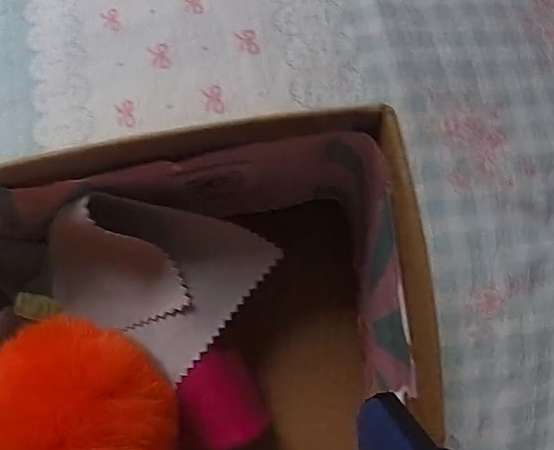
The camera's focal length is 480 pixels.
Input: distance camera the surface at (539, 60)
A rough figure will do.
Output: 234 mm
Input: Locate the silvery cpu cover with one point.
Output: I can't see the silvery cpu cover here.
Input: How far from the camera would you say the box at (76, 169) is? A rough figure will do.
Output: 140 mm
